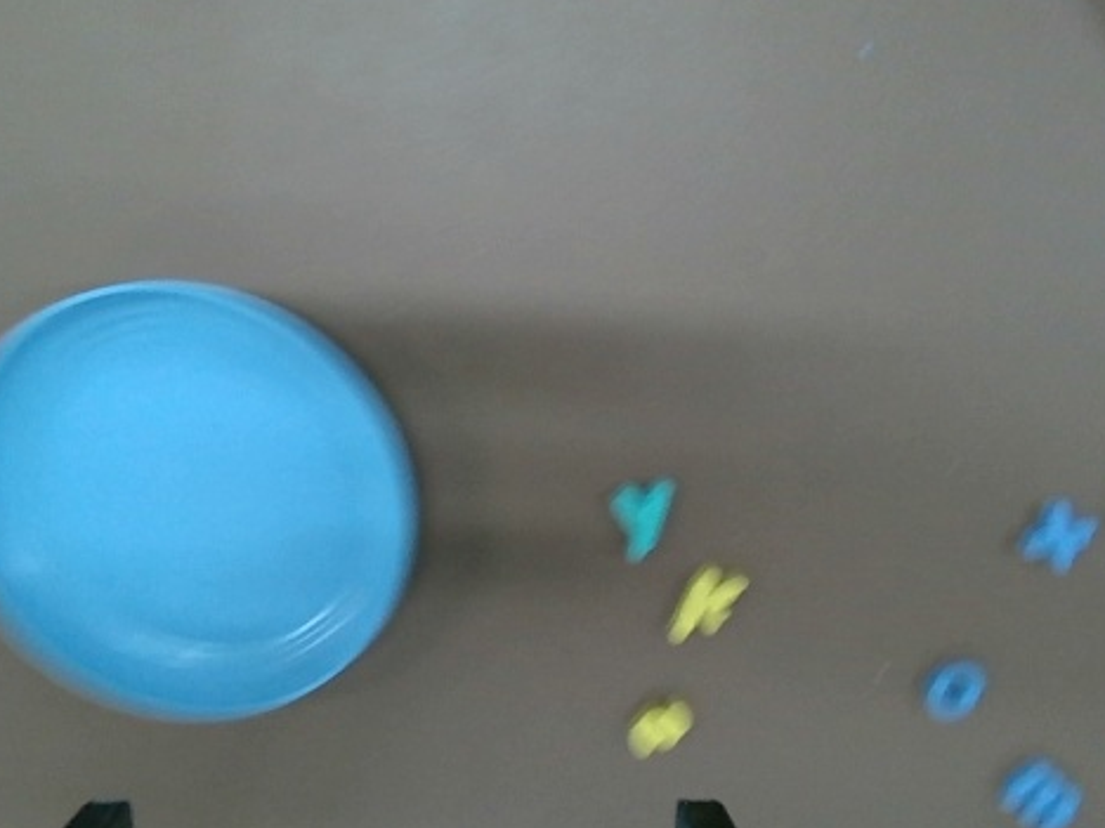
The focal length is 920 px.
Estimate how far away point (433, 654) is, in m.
0.437
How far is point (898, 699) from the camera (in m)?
0.441
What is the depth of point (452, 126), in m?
0.366
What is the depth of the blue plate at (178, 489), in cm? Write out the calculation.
Real size: about 19.9 cm
Opposite edges: (12, 333), (346, 667)
Size in pixels = sqrt((346 - 12)^2 + (667 - 333)^2) = 472 px
Depth = focal length * real size / size in pixels = 920 * 19.9 / 472 = 38.8 cm
